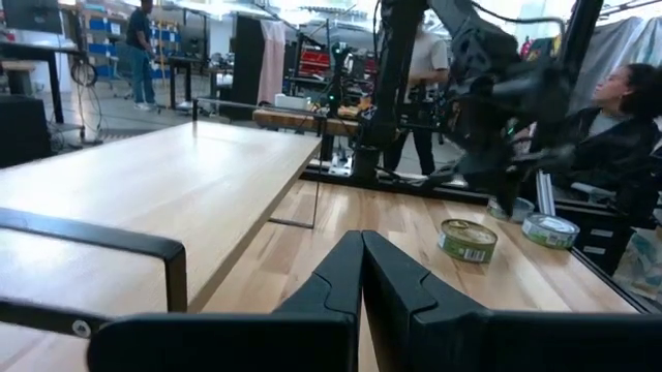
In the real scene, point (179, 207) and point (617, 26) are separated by 406.6 cm, point to point.
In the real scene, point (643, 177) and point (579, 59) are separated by 30.3 cm, point to point.
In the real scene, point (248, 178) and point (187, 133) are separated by 17.9 cm, point to point.
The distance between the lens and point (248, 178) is 30.5 cm.
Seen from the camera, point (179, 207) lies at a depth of 23.5 cm.
